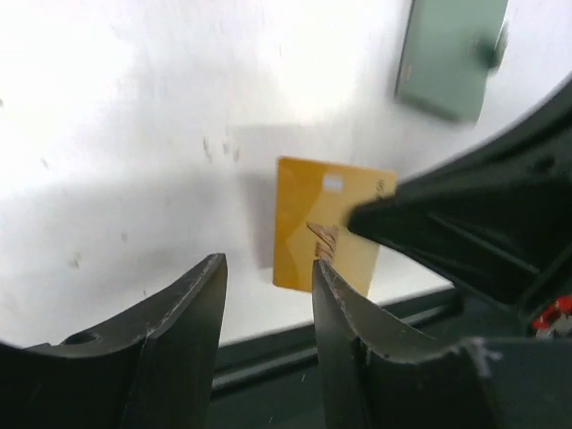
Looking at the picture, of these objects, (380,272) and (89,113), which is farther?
(380,272)

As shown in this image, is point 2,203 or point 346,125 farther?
point 346,125

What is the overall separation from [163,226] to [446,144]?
0.718ft

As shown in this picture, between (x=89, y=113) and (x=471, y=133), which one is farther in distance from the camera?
(x=471, y=133)

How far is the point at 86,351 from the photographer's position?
0.06 metres

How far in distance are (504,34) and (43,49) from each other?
1.009 feet

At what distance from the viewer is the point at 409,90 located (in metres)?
0.27

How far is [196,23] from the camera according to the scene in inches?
8.13

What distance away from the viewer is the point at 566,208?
0.15 metres

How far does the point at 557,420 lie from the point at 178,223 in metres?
0.20

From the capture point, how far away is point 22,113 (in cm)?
17.7

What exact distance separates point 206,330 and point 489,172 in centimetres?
12.3

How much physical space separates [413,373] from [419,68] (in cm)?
26.5

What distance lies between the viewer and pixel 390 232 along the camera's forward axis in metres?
0.18

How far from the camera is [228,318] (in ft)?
0.79

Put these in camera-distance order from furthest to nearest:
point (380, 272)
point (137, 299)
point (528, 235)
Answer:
point (380, 272), point (137, 299), point (528, 235)

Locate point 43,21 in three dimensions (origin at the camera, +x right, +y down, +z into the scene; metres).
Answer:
(-0.109, -0.087, 0.176)

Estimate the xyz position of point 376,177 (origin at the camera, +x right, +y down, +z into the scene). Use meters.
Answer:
(0.039, -0.016, 0.173)

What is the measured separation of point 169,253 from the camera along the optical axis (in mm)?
217

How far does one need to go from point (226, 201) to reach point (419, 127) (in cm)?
15.6

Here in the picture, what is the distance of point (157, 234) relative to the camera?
0.698 ft

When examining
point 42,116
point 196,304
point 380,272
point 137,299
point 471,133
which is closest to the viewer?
point 196,304

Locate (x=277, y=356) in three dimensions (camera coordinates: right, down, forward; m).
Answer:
(-0.006, 0.095, 0.261)
